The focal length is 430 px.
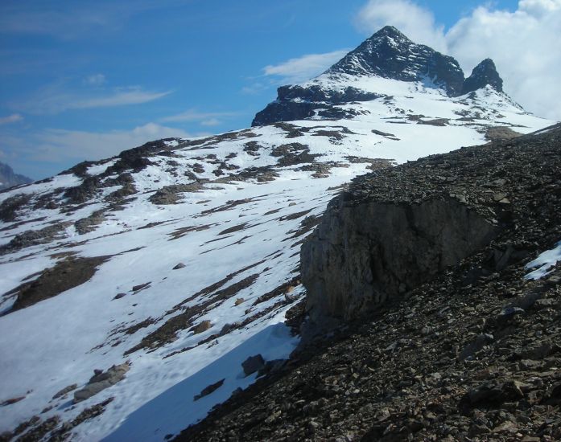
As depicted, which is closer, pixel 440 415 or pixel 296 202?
pixel 440 415

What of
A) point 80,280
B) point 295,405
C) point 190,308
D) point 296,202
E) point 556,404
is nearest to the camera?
point 556,404

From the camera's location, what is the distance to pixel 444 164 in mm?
18375

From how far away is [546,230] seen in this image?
1103 centimetres

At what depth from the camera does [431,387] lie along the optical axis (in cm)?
719

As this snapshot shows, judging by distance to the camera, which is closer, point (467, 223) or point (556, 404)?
point (556, 404)

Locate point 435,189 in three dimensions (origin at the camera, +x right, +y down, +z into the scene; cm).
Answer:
(523, -108, 1465)

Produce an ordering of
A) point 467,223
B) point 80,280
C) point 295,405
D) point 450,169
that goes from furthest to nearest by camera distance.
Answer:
1. point 80,280
2. point 450,169
3. point 467,223
4. point 295,405

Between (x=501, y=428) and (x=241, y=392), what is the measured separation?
9.84 m

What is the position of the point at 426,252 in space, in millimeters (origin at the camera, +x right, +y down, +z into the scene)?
(4530, 989, 13453)

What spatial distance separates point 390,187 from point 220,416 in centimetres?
972

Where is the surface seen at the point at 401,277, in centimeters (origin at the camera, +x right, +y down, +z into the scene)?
(386, 181, 1383)

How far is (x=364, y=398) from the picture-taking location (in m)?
8.34

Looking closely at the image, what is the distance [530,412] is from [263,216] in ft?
173

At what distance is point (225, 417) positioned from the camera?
39.3 ft

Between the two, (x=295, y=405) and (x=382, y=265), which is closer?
(x=295, y=405)

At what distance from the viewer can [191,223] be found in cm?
6862

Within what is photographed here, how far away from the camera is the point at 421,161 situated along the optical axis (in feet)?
68.9

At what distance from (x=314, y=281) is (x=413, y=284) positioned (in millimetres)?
4756

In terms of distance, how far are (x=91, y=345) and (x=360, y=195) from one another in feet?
81.3

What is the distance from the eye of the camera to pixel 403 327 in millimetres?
10805

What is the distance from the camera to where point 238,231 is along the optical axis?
2023 inches

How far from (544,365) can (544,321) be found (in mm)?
1541
